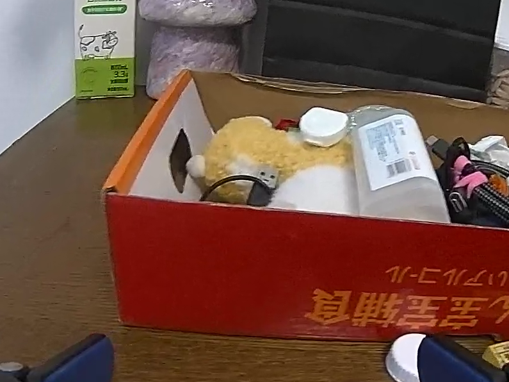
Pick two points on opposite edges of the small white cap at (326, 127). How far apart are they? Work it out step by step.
True span ≈ 3.0 cm
Endpoints: (299, 122), (346, 132)
Span in the image = √((346 - 299)² + (132 - 122)²) = 48 px
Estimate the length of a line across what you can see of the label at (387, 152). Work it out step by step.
True span ≈ 3.5 cm
Endpoints: (362, 159), (424, 143)
Span in the image = √((424 - 362)² + (159 - 143)²) = 64 px
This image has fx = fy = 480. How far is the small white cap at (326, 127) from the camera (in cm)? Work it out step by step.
Distance from the camera = focal length × true span / span in the image = 480 × 3.0 / 48 = 30.0 cm
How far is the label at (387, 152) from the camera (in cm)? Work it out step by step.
Distance from the camera = focal length × true span / span in the image = 480 × 3.5 / 64 = 26.2 cm
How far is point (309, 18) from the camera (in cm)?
47.8
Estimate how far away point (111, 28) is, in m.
0.502
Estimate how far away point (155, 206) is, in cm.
18.2
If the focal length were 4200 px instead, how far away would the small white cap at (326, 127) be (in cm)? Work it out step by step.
Distance from the camera = focal length × true span / span in the image = 4200 × 3.0 / 48 = 262.5 cm
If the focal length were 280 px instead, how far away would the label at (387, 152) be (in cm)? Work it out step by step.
Distance from the camera = focal length × true span / span in the image = 280 × 3.5 / 64 = 15.3 cm
